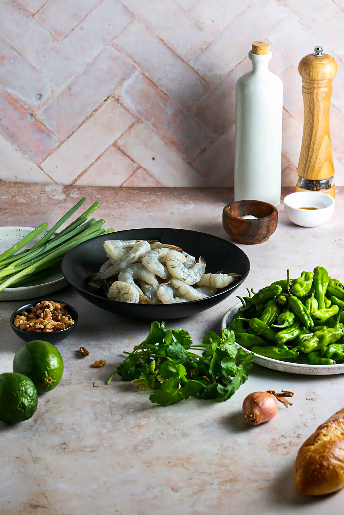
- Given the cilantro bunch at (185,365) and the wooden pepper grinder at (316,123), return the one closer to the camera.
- Going with the cilantro bunch.
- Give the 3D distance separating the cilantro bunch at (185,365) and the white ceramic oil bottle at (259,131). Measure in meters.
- roughly 0.56 metres
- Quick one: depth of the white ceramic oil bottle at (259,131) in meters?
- Approximately 1.58 metres.
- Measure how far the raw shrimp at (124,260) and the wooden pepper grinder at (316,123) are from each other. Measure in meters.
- I'd say 0.49 metres.
